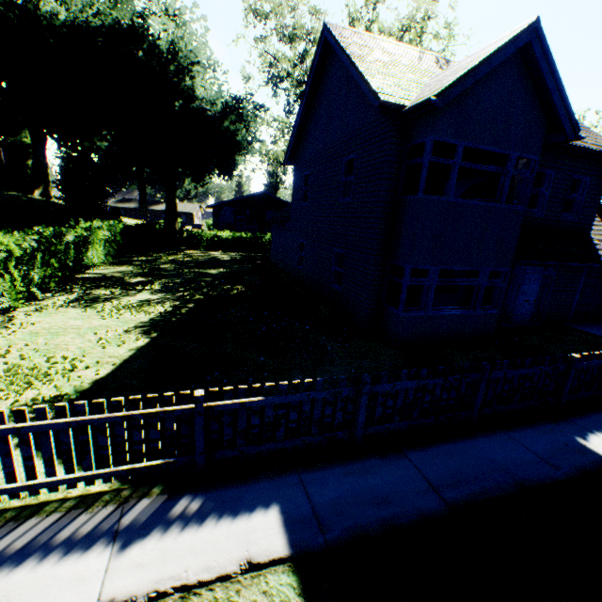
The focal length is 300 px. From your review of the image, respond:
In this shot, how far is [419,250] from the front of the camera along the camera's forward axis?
29.3ft

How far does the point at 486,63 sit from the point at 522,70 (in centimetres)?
191

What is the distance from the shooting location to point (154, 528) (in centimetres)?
342

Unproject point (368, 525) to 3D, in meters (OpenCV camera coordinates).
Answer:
(0.81, 2.72, 3.65)

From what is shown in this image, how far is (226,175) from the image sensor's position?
135ft

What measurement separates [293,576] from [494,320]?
10.5 metres

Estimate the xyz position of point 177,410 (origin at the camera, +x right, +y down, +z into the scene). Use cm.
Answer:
(-162, 144, 394)

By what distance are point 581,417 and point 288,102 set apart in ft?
117

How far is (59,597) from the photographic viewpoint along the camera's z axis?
2752 mm

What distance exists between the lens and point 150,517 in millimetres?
3529

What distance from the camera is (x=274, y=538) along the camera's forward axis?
341cm

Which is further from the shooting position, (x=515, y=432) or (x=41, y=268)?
(x=41, y=268)

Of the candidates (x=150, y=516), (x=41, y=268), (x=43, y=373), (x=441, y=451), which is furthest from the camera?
(x=41, y=268)

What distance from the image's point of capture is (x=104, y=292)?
12.9 m

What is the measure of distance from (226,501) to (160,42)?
3916 cm

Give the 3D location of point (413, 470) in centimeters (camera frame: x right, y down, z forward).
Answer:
(169, 255, 452)

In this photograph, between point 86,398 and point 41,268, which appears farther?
point 41,268

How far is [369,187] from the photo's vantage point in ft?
33.0

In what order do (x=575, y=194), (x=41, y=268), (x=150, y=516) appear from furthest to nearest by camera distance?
1. (x=575, y=194)
2. (x=41, y=268)
3. (x=150, y=516)

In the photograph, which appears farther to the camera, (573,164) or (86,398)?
(573,164)

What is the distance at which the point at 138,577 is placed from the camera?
116 inches

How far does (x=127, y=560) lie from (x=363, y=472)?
9.88ft

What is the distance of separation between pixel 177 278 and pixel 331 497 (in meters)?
15.0
